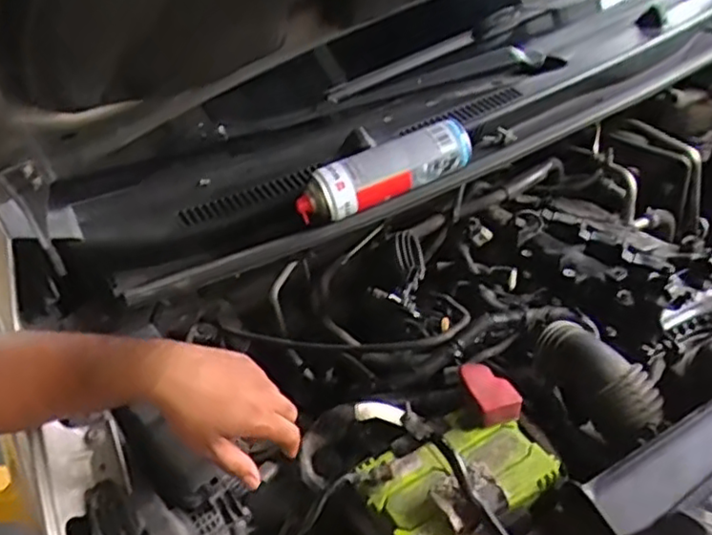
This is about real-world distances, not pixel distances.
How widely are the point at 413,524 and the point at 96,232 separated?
0.503 meters

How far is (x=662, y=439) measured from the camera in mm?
647

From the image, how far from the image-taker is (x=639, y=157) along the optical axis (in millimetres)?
1195

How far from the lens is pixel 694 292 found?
2.790 ft

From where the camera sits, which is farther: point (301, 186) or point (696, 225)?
point (696, 225)

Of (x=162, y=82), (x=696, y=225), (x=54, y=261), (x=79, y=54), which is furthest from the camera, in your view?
(x=696, y=225)

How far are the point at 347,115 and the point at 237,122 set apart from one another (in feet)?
0.547

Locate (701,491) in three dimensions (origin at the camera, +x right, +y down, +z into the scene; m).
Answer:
(0.313, 0.203, 0.602)

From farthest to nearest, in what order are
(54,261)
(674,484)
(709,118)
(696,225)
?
1. (709,118)
2. (696,225)
3. (54,261)
4. (674,484)

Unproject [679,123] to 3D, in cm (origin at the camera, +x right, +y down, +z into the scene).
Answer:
(54.1, -24.1, 111.1)

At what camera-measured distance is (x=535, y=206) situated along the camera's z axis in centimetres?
109.2

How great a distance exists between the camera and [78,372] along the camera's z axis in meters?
0.571

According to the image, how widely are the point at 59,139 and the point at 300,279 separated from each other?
50.5 cm

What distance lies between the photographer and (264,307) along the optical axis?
3.172ft

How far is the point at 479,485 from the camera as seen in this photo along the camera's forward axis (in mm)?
657

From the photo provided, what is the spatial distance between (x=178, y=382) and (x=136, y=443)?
202 millimetres

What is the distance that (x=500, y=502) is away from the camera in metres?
0.646

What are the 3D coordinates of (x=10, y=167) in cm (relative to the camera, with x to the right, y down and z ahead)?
(-34.7, -10.0, 66.5)

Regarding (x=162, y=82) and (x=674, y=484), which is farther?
(x=162, y=82)

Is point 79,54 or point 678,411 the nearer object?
point 79,54

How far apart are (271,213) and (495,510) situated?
1.377 ft

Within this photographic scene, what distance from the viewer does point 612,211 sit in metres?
1.114

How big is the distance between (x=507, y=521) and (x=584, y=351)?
8.82 inches
